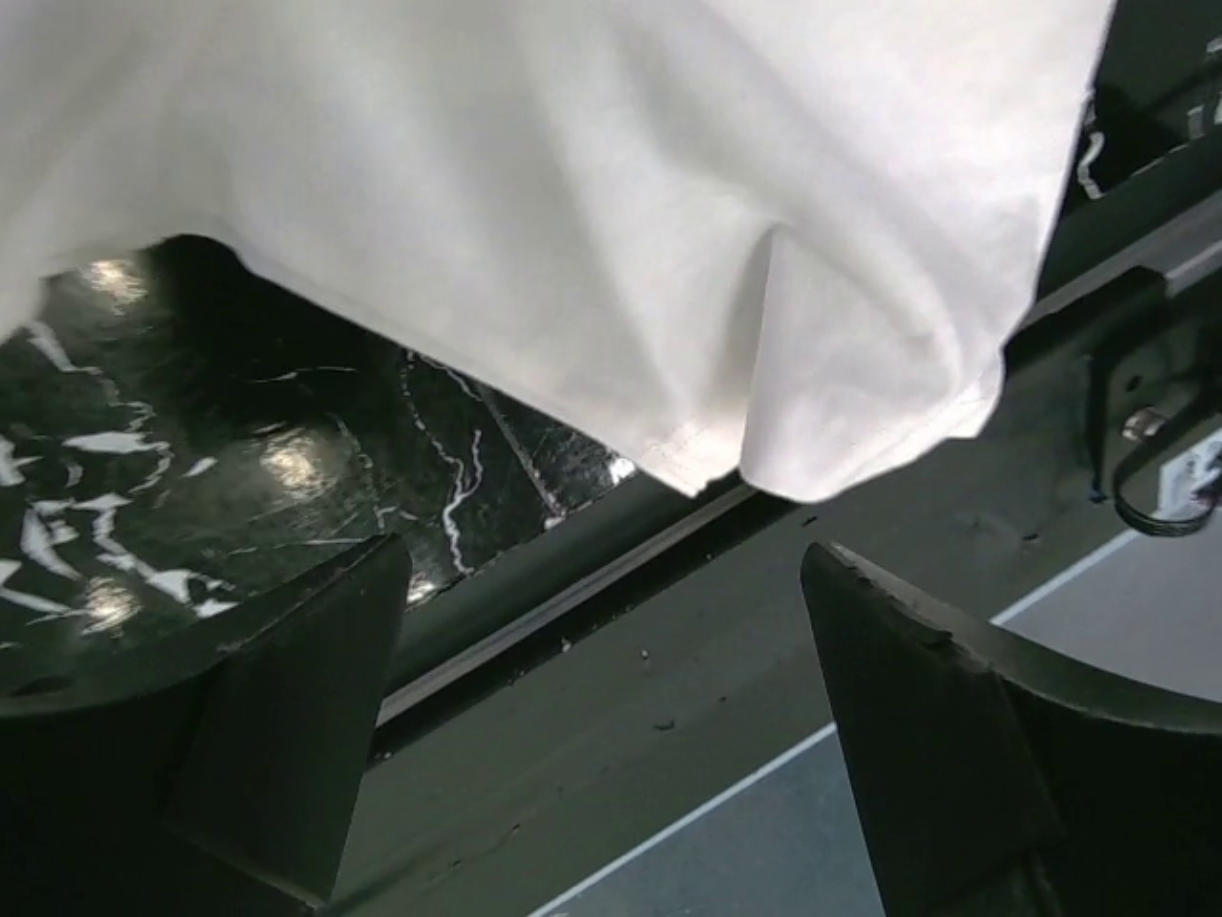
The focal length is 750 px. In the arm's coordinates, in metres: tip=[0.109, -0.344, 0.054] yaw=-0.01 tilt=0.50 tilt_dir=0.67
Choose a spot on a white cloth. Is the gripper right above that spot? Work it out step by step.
White cloth: pixel (722, 230)
Spot straight below the gripper: (535, 453)
Offset right in the image ≈ 0.046 m
Offset up in the image ≈ 0.050 m
Image right, in the arm's axes = (cos(yaw), sin(yaw)) = (cos(-0.01), sin(-0.01)) = (1.000, -0.010)
Image up, in the arm's axes = (-sin(yaw), cos(yaw)) = (0.010, 1.000)
Move = offset right × image right + offset up × image up = 0.046 × (1.000, -0.010) + 0.050 × (0.010, 1.000) = (0.046, 0.050) m
New position = tip + move = (0.109, -0.344) + (0.046, 0.050) = (0.155, -0.294) m
Distance to move = √(0.046² + 0.050²) = 0.068 m
Lined up (within 0.02 m)? 0.068 ≥ 0.02, so no
